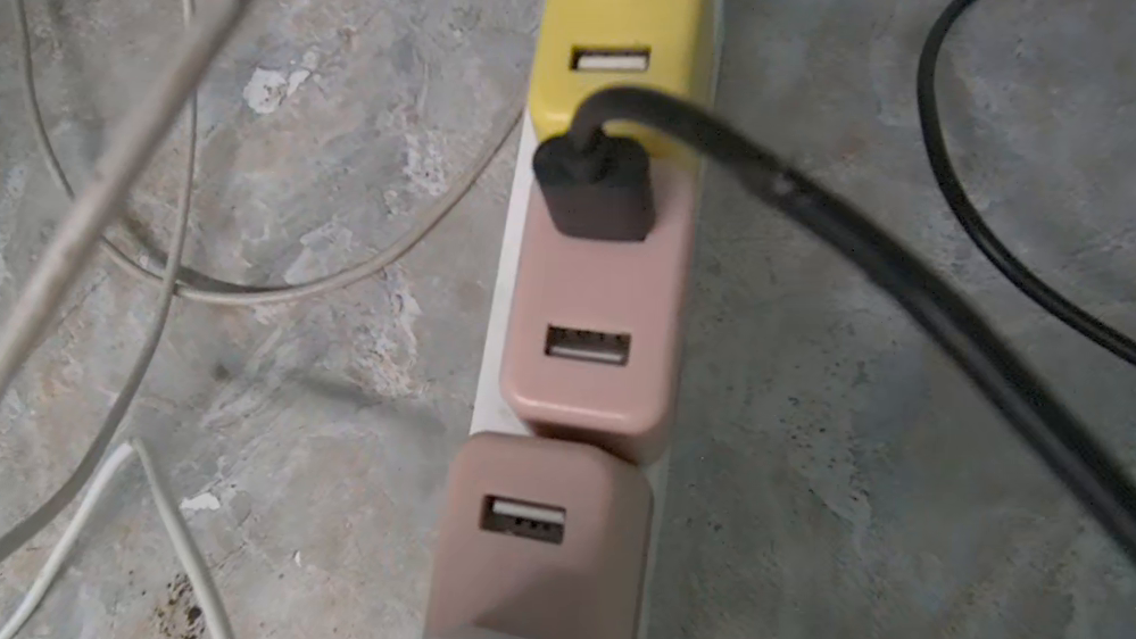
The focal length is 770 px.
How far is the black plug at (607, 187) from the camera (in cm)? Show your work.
Actual span ~ 1.5 cm
Edges: (539, 187), (651, 187)
Apparent span = 651 - 539 = 112 px
Distance from the camera = focal length * actual span / apparent span = 770 * 1.5 / 112 = 10.3 cm
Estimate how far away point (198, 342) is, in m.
0.211
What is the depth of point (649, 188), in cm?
10.8
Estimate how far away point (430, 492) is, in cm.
18.7
